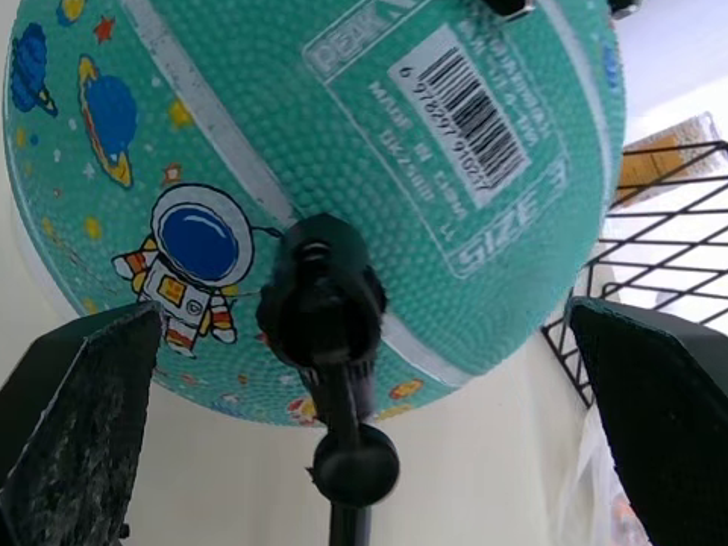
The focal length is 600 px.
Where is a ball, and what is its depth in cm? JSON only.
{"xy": [219, 85], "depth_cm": 9.8}
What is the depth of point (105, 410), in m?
0.078
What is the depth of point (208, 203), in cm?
10.5
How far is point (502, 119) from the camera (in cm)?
10.3
